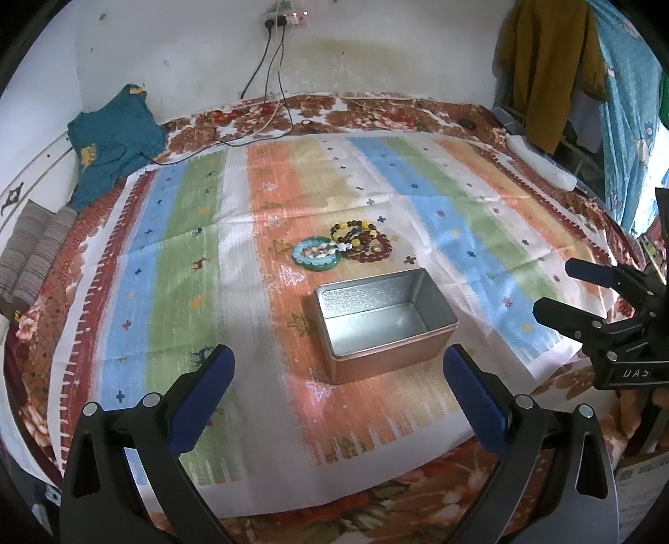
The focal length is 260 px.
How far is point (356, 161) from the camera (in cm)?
62.9
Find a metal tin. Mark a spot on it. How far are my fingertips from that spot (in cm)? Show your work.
Where the fingertips would meet: pixel (338, 343), depth ≈ 13.1 cm
Metal tin: pixel (389, 322), depth ≈ 32.9 cm
Forward = object depth - fingertip depth = 32.9 - 13.1 = 19.8 cm
Right of the fingertips ≈ 6.5 cm
Down from the fingertips ≈ 2.5 cm
Distance = √(forward² + right² + down²) = √(19.8² + 6.5² + 2.5²) = 21.0 cm
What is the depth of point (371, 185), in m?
0.548
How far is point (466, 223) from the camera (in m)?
0.493
